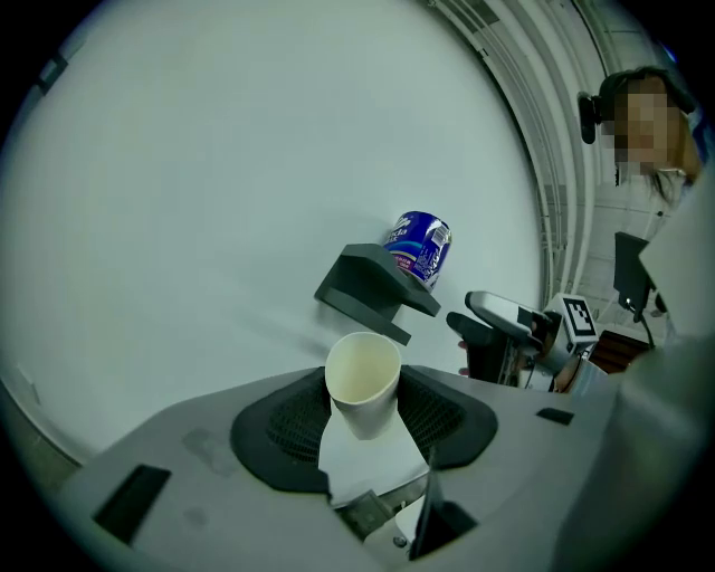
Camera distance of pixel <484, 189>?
46.4 cm
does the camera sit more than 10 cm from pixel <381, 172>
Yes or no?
yes
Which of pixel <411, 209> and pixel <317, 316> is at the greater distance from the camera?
pixel <411, 209>
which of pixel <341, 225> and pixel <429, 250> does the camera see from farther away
pixel <341, 225>
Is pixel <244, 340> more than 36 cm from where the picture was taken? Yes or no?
no
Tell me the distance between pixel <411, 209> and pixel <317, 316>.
27.2 cm
